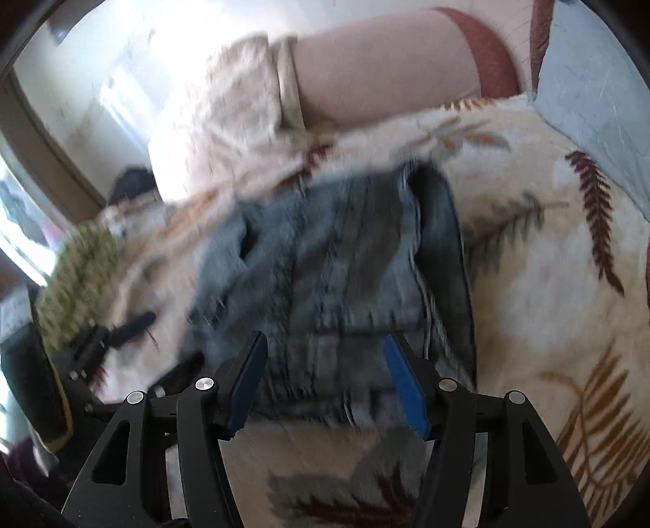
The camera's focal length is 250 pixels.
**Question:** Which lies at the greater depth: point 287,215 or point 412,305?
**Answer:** point 287,215

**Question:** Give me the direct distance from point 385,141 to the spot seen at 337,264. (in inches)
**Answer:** 10.2

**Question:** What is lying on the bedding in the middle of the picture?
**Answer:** A folded denim garment

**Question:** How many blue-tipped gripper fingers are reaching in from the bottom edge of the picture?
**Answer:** Two

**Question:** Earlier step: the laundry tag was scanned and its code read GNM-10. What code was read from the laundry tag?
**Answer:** GNM-10

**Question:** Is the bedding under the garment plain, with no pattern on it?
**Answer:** No, it has a leaf pattern

